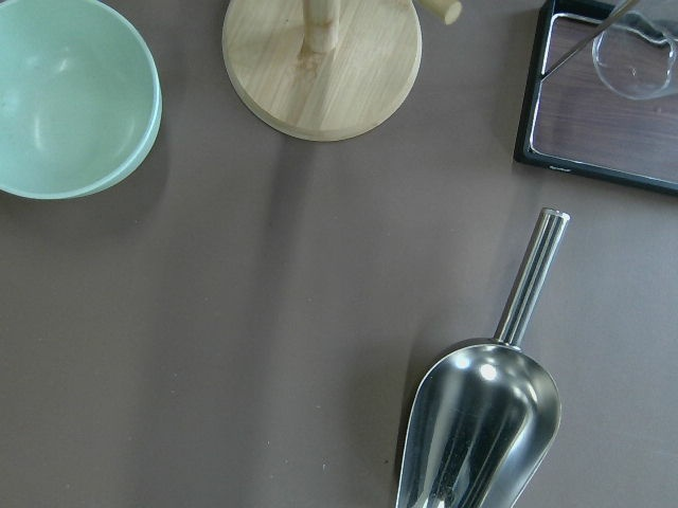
From the metal scoop @ (477, 422), how far is the spot at pixel (355, 57) in millimeters? Roughly is fine. Just the number. -> 276
At what distance from the camera does the metal scoop @ (477, 422) appear in millimeters? Roughly is fine. Just the number. -> 335
Estimate the distance between the camera and the spot at pixel (456, 197). (in millimeters) Roughly is fine. Just the number. -> 370
What's the range from the camera to the spot at pixel (424, 252) in millimeters? Roughly is fine. Just the number. -> 366
Distance, the spot at pixel (438, 450) to the spot at pixel (456, 197) in millimeters? Roughly is fine. Just the number. -> 182
How far back from the lens is the spot at pixel (355, 57) in millimeters? Roughly is fine. Just the number. -> 364
Checking: how far is the spot at pixel (438, 450) from my camera right now in millimeters? Roughly is fine. Just the number. -> 337
